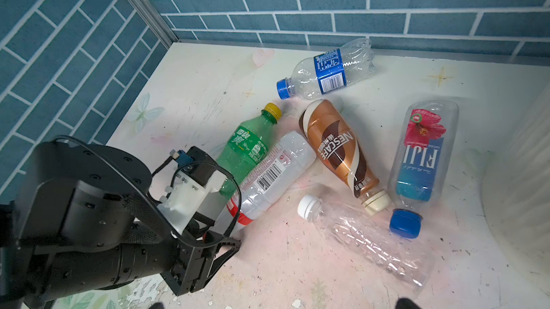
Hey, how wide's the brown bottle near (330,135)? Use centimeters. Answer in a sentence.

To grasp the brown bottle near (330,135), the gripper must open about 4.7 cm.

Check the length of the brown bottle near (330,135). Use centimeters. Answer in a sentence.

A ruler laid along the brown bottle near (330,135) would read about 16.3 cm.

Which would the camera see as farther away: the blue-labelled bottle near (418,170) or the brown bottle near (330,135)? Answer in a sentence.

Comparing how far the blue-labelled bottle near (418,170) and the brown bottle near (330,135) are from the camera, the farther is the brown bottle.

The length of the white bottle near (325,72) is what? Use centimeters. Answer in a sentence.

Based on the photo, the length of the white bottle near (325,72) is estimated at 15.7 cm.

